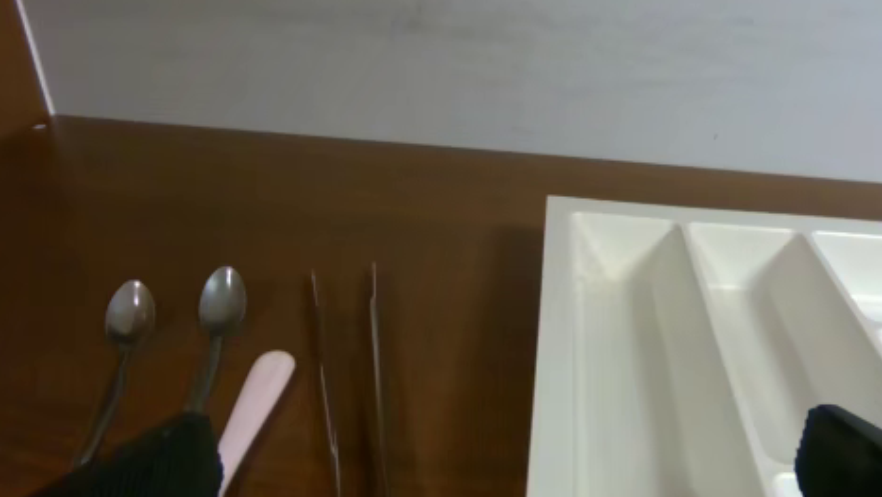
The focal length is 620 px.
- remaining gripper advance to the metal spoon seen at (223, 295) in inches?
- About 9.6 inches.
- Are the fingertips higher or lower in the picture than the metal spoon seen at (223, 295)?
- Lower.
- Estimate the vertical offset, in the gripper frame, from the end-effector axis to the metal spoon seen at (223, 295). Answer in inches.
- Down by 5.1 inches.
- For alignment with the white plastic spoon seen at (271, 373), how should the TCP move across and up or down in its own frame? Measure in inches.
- Left by 5.2 inches / down by 5.8 inches.
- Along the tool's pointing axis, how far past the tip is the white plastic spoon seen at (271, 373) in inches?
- About 7.6 inches.
